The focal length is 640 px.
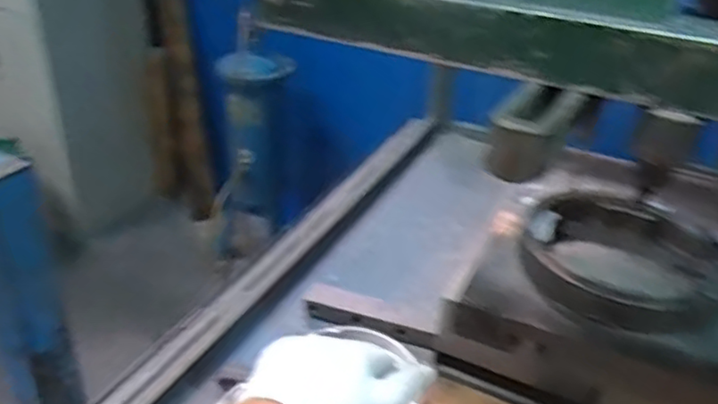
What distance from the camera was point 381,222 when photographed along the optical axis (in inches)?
45.56

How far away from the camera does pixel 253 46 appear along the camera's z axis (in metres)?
1.625

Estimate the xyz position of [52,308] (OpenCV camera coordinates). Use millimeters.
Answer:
(-914, 315, 1888)

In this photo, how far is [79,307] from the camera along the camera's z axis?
6.288 ft

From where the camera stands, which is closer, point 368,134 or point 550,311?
point 550,311

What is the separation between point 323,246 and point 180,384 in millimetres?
358

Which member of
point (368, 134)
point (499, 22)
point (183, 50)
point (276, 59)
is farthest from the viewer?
point (183, 50)

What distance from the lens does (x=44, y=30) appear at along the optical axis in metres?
2.023

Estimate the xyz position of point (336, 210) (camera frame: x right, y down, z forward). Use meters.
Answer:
(-0.039, 0.014, 1.109)

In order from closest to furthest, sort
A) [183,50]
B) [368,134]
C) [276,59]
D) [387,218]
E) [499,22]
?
[499,22] < [387,218] < [276,59] < [368,134] < [183,50]

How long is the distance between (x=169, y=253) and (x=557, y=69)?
1.881 m

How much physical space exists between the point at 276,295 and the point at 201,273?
119.0 cm

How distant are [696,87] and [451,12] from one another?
12.0 cm

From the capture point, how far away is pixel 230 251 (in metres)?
2.062

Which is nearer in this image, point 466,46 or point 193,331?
point 466,46

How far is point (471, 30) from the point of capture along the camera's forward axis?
1.063 ft

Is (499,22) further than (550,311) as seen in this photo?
No

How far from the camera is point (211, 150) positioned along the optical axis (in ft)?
6.422

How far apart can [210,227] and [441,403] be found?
152.4cm

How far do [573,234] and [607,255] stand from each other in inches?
1.27

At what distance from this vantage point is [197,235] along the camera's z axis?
6.683ft

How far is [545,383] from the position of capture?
0.582 metres

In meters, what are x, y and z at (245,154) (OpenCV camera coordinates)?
(-0.300, -0.125, 1.675)
